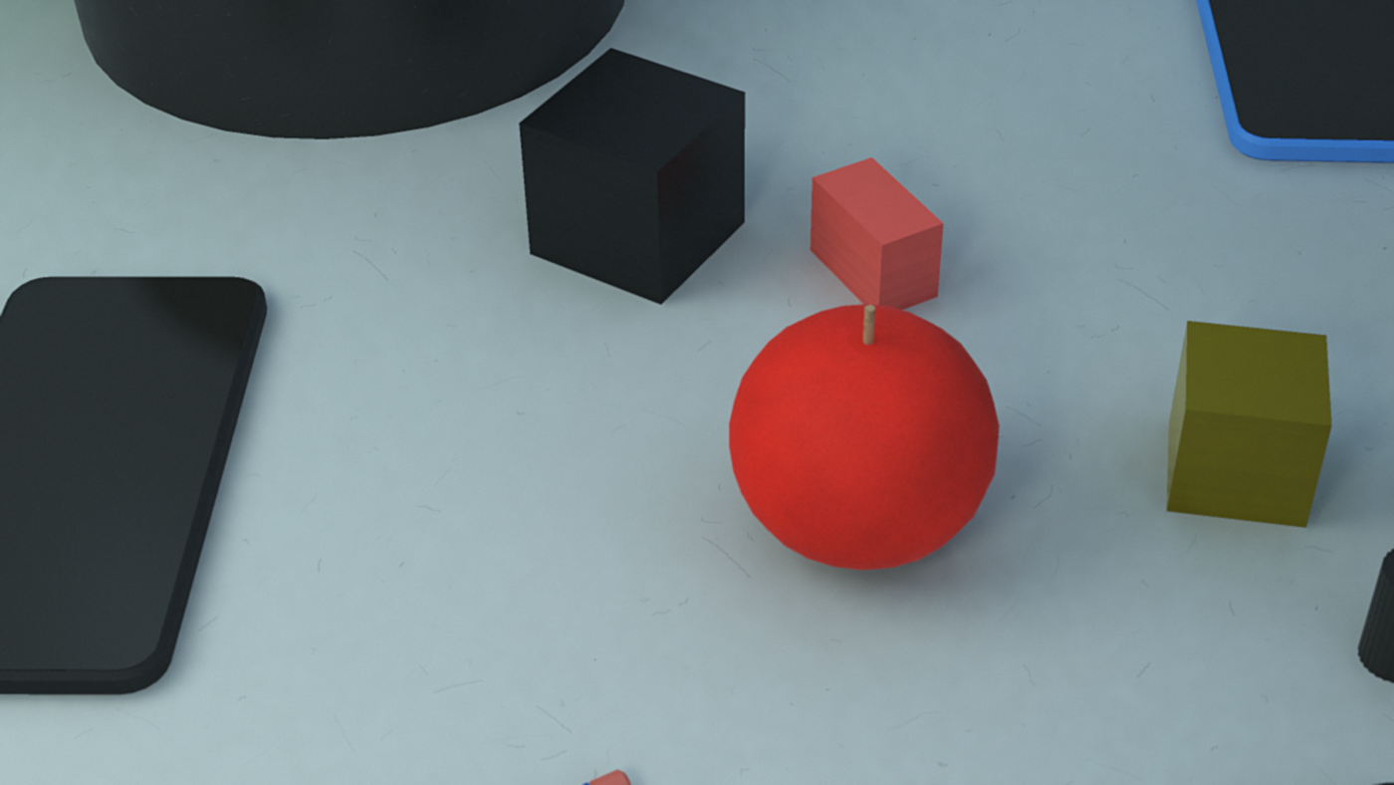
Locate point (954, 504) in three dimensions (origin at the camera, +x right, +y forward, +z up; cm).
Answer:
(6.1, 49.8, -2.7)

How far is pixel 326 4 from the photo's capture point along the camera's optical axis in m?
0.642

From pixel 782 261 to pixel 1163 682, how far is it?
187 millimetres

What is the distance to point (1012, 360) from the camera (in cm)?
58.8

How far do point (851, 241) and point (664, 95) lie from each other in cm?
6.9

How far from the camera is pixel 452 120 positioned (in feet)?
2.240

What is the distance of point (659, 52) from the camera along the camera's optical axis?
713 millimetres

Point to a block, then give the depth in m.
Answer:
(1249,423), 0.518 m

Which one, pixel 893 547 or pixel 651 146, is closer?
pixel 893 547

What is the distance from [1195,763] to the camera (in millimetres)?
480

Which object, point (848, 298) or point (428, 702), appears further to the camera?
point (848, 298)

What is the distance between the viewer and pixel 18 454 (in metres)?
0.552

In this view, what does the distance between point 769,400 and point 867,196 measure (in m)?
0.123

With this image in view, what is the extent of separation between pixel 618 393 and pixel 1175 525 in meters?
0.155

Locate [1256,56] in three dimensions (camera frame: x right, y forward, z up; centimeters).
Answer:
(18.5, 69.0, 11.1)

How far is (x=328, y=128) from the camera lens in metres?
0.673

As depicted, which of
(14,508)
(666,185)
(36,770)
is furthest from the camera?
(666,185)

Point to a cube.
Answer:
(634, 173)

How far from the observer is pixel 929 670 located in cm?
50.2
